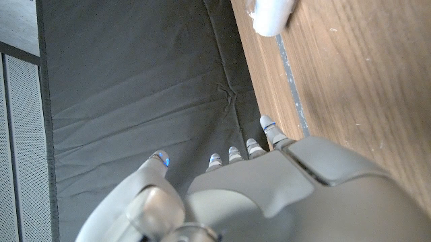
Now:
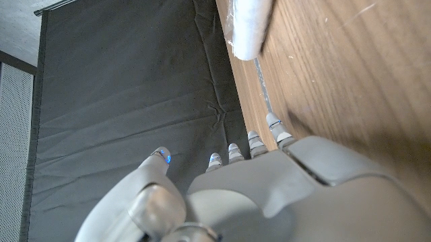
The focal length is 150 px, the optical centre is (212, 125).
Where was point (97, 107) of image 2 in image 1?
[105, 96]
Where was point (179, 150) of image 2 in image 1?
[191, 136]
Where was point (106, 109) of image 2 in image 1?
[114, 97]
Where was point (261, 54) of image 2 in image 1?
[287, 27]
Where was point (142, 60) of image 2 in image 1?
[146, 42]
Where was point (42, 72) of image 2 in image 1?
[45, 63]
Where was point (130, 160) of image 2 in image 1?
[144, 148]
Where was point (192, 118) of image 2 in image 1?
[202, 102]
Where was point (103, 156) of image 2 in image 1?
[117, 145]
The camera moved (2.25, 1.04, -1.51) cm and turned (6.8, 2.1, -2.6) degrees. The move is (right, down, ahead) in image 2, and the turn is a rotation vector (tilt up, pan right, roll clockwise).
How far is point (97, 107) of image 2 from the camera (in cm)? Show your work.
Match in image 1: (105, 96)
Lens distortion: small
Corrected for the turn = (105, 96) rotated by (-6.8, -2.1, 2.6) degrees = (100, 109)
Shift in x = 100 − 97 = 3 px, too small to triangulate
Estimated depth ≈ 60.5 cm
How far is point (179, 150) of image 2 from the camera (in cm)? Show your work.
Match in image 1: (191, 136)
Lens distortion: small
Corrected for the turn = (191, 136) rotated by (-6.8, -2.1, 2.6) degrees = (184, 153)
Shift in x = 184 − 179 = 5 px, too small to triangulate
Estimated depth ≈ 54.5 cm
